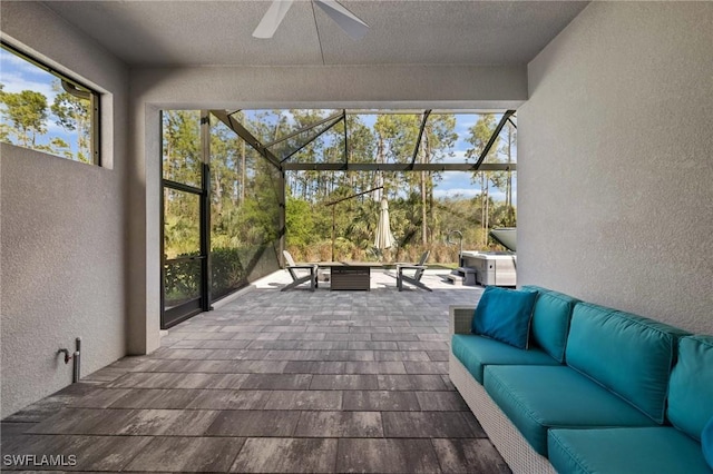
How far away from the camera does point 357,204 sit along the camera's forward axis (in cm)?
1023

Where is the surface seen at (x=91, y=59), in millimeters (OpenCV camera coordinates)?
(-2299, -1544, 2865)

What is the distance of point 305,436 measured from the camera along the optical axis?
80.0 inches

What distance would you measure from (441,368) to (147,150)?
3589 mm

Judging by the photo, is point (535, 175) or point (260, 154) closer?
point (535, 175)

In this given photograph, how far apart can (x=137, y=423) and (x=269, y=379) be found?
949 millimetres

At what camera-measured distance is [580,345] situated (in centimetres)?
195

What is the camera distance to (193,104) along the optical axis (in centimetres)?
339

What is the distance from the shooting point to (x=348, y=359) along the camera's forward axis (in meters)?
3.25

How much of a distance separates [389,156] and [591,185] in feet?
25.7

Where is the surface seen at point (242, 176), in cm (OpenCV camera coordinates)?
(-229, -122, 661)

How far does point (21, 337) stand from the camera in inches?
89.1

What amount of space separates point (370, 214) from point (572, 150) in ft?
25.3

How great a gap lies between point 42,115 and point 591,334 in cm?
403

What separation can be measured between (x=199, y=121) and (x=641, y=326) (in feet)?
17.9

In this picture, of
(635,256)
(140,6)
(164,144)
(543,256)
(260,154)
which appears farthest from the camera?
(260,154)

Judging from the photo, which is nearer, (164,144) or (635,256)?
(635,256)

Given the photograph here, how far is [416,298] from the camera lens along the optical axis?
622 cm

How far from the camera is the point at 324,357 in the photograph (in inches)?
131

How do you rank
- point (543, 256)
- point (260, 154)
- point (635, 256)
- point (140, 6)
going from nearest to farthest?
point (635, 256)
point (140, 6)
point (543, 256)
point (260, 154)

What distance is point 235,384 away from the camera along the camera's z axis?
273 centimetres

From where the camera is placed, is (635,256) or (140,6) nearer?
(635,256)

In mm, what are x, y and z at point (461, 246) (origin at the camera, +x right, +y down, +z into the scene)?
(3058, 275, 9578)
